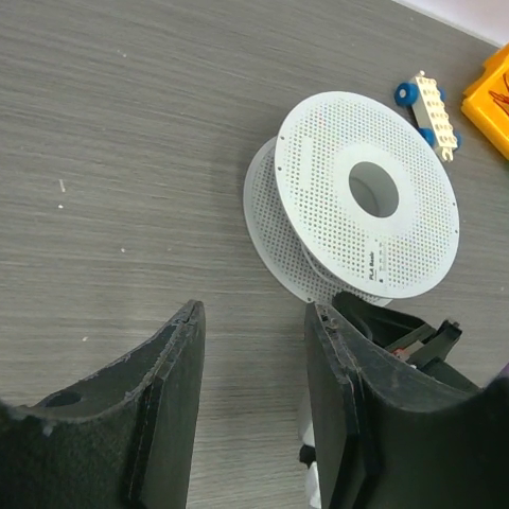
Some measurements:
Q: Range to the spool near (350, 206)?
A: I'd say 383mm.
Q: Find the true width of the spool near (350, 206).
A: Around 203mm across.
